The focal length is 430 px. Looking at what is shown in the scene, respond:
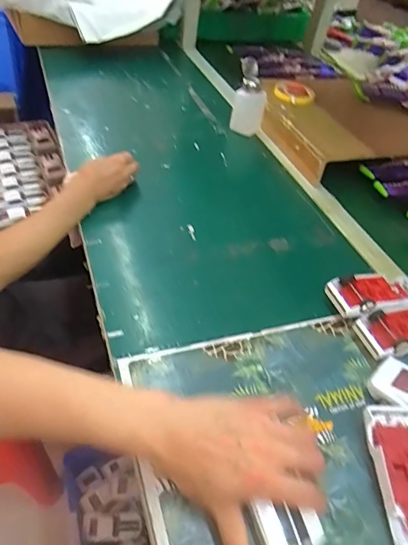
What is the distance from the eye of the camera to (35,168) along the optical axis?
114.0 cm

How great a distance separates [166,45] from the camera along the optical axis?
4.151 feet

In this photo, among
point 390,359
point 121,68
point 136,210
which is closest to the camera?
point 390,359

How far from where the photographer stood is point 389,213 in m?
0.755

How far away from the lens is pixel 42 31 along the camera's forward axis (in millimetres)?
1105

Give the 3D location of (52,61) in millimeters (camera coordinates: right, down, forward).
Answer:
(-396, -552, 1124)

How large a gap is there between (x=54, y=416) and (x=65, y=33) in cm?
110.2

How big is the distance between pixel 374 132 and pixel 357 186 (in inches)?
6.38

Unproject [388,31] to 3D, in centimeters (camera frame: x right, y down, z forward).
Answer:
(58.6, -76.6, 136.3)

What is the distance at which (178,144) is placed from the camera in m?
0.849

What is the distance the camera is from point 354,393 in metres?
0.480

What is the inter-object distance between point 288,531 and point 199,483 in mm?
84

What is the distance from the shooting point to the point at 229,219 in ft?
2.242

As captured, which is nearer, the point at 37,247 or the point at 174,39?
the point at 37,247

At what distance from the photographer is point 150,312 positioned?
1.769 ft

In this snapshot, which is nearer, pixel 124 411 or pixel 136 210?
pixel 124 411

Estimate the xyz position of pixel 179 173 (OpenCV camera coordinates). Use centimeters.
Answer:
(-4.5, -17.9, 77.1)

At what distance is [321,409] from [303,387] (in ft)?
0.099

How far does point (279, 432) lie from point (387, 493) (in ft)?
0.386

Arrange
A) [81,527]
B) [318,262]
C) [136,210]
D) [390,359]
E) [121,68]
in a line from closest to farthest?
[390,359] → [318,262] → [136,210] → [81,527] → [121,68]

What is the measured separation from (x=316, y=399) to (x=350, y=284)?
17.8 centimetres

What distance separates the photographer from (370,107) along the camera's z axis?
917 millimetres

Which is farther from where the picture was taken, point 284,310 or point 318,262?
point 318,262
